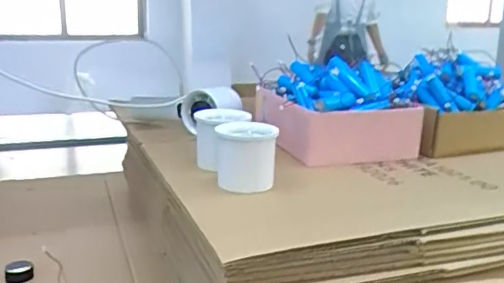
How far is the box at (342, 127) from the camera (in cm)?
60.1
